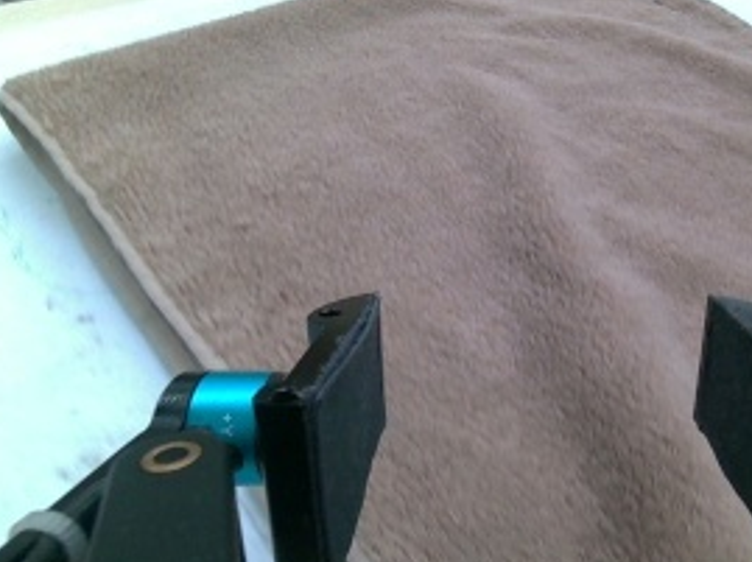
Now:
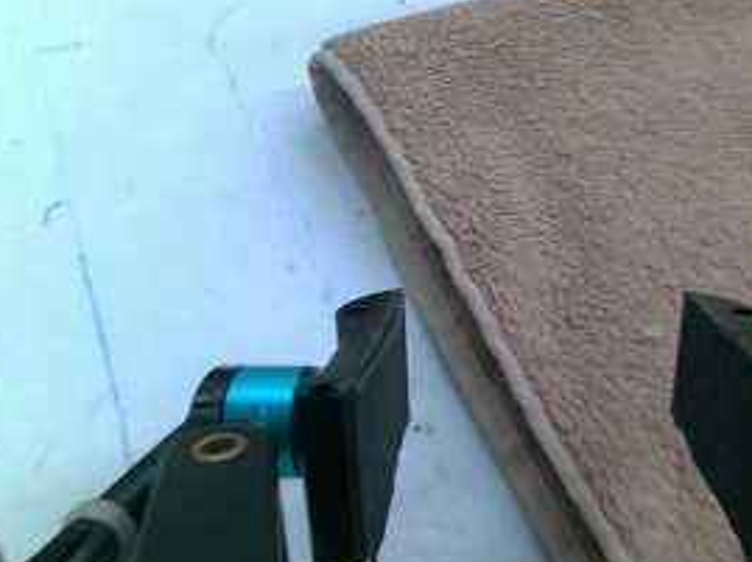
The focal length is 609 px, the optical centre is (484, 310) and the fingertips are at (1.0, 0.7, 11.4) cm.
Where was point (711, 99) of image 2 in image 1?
[323, 84]
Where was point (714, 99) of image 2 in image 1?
[326, 84]
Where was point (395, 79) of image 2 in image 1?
[51, 98]
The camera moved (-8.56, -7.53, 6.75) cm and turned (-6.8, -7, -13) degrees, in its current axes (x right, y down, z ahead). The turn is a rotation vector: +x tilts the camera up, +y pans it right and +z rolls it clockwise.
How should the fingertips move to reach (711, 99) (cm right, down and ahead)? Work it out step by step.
Match in image 1: (323, 84)
Lens distortion: small
Corrected for the turn = (323, 84) rotated by (6.8, 7, 13) degrees = (458, -20)
Parallax in x = 458 - 711 = -253 px
Pixels from centre = 458 - 484 = -26 px
Depth = (focal length × move right - pixels from centre × move ahead) / parallax = (609 × (-8.56) - (-26) × 6.75) / (-253) = (-5213.04 - (-175.5)) / (-253) = -5037.54 / (-253) = 19.9 cm
Right of the camera = (x - centre x) × depth / focal length = (711 - 484) × 19.9 / 609 = 7.4 cm
Down from the camera = (y - centre y) × depth / focal length = (99 - 310) × 19.9 / 609 = -6.9 cm
Offset = (right, down, depth) - fingertips = (7.4, -6.9, 19.9) - (1.0, 0.7, 11.4) = (6.4, -7.6, 8.5) cm
Would the fingertips close on that exact spot? no
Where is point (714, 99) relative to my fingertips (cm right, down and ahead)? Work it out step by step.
Match in image 1: (326, 84)
Lens distortion: small
Corrected for the turn = (326, 84) rotated by (6.8, 7, 13) degrees = (461, -20)
Parallax in x = 461 - 714 = -253 px
Pixels from centre = 461 - 484 = -23 px
Depth = (focal length × move right - pixels from centre × move ahead) / parallax = (609 × (-8.56) - (-23) × 6.75) / (-253) = (-5213.04 - (-155.25)) / (-253) = -5057.79 / (-253) = 20.0 cm
Right of the camera = (x - centre x) × depth / focal length = (714 - 484) × 20.0 / 609 = 7.6 cm
Down from the camera = (y - centre y) × depth / focal length = (99 - 310) × 20.0 / 609 = -6.9 cm
Offset = (right, down, depth) - fingertips = (7.6, -6.9, 20.0) - (1.0, 0.7, 11.4) = (6.6, -7.6, 8.6) cm
Would the fingertips close on that exact spot? no
